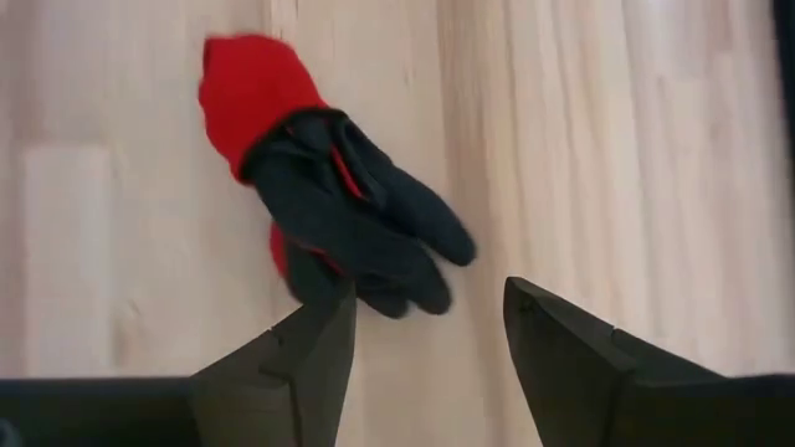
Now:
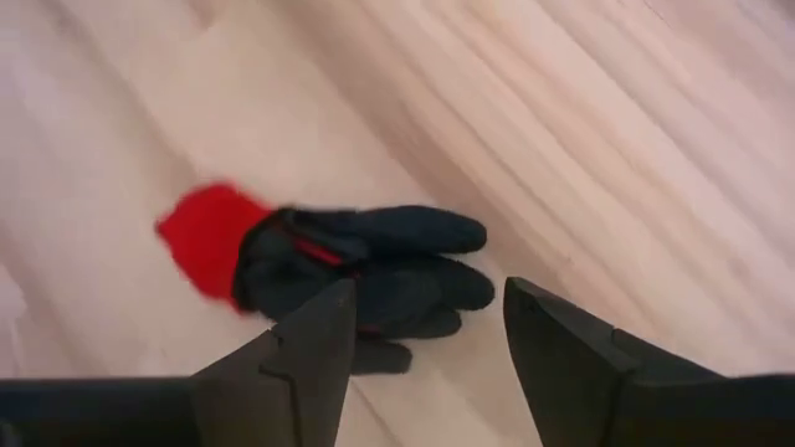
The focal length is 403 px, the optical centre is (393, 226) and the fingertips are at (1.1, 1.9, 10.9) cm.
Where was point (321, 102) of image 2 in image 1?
[420, 48]
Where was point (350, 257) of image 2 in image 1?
[372, 199]
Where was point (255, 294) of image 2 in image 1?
[267, 167]
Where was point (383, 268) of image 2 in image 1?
[385, 226]
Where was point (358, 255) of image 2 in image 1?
[378, 202]
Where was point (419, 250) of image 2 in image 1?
[414, 232]
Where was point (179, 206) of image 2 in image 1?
[237, 39]
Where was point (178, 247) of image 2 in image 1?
[211, 79]
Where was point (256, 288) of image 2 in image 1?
[272, 162]
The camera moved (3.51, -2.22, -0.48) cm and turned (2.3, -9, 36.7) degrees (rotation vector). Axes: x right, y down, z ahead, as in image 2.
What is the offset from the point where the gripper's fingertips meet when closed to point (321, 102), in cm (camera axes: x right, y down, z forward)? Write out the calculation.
Same point in image 1: (420, 48)
Lens distortion: small
Corrected for the turn = (420, 48) rotated by (-2.3, 9, -36.7) degrees = (373, 65)
Disparity in x = 373 - 321 = 52 px
Pixels from centre = 373 - 393 = -20 px
Depth = (focal length * move right - pixels from centre * move ahead) / disparity = (403 * 3.51 - (-20) * (-0.48)) / 52 = (1414.53 - 9.6) / 52 = 1404.93 / 52 = 27.0 cm
Right of the camera = (x - centre x) * depth / focal length = (321 - 393) * 27.0 / 403 = -4.8 cm
Down from the camera = (y - centre y) * depth / focal length = (102 - 226) * 27.0 / 403 = -8.3 cm
Offset = (right, down, depth) - fingertips = (-4.8, -8.3, 27.0) - (1.1, 1.9, 10.9) = (-5.9, -10.2, 16.1) cm
Between the fingers? no
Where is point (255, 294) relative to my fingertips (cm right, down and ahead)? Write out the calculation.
Same point in image 1: (267, 167)
Lens distortion: small
Corrected for the turn = (267, 167) rotated by (-2.3, 9, -36.7) degrees = (325, 249)
Disparity in x = 325 - 255 = 70 px
Pixels from centre = 325 - 393 = -68 px
Depth = (focal length * move right - pixels from centre * move ahead) / disparity = (403 * 3.51 - (-68) * (-0.48)) / 70 = (1414.53 - 32.64) / 70 = 1381.89 / 70 = 19.7 cm
Right of the camera = (x - centre x) * depth / focal length = (255 - 393) * 19.7 / 403 = -6.7 cm
Down from the camera = (y - centre y) * depth / focal length = (294 - 226) * 19.7 / 403 = 3.3 cm
Offset = (right, down, depth) - fingertips = (-6.7, 3.3, 19.7) - (1.1, 1.9, 10.9) = (-7.8, 1.4, 8.8) cm
Between the fingers? no
